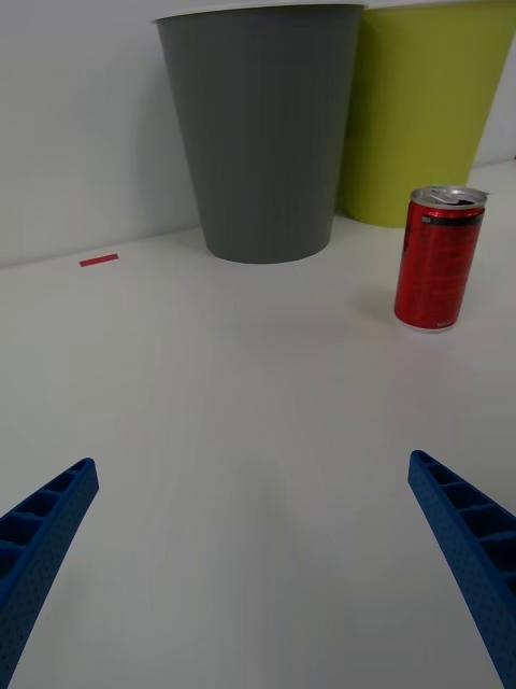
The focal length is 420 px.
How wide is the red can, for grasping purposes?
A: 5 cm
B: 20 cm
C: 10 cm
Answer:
A
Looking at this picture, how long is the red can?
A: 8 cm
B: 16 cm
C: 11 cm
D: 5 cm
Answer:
C
